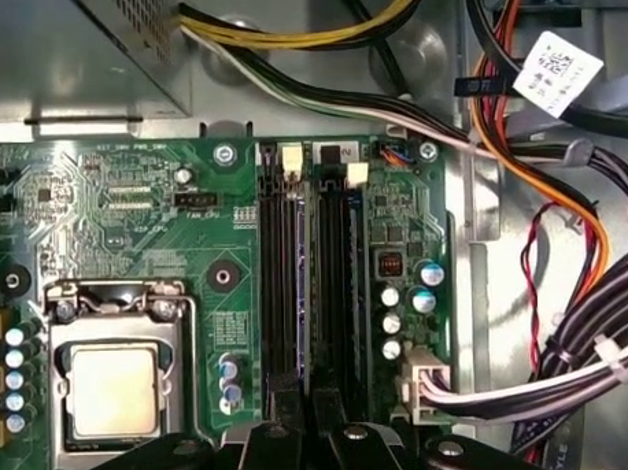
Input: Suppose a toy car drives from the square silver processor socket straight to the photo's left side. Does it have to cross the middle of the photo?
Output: No
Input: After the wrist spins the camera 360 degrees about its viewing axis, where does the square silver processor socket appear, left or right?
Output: Left
